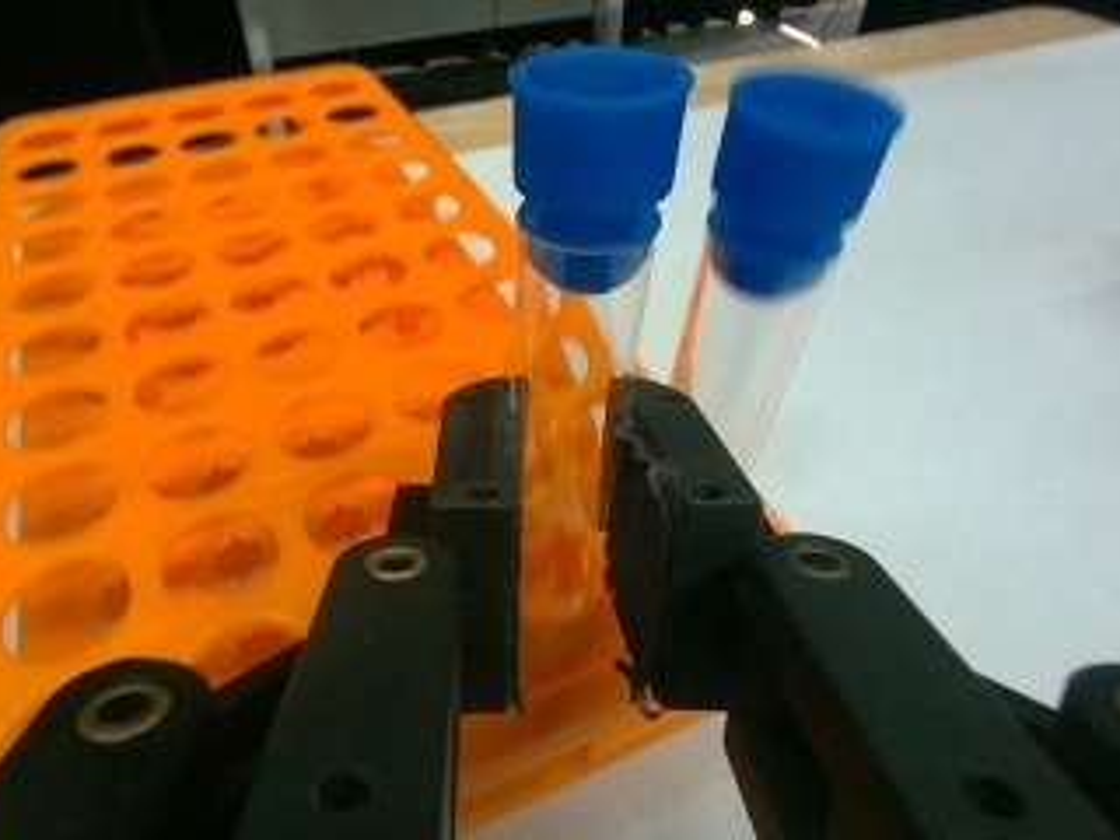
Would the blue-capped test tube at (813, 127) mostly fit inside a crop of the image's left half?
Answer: no
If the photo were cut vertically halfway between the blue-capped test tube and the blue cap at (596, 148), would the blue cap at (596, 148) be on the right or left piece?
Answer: left
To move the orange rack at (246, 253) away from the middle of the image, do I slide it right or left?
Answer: left
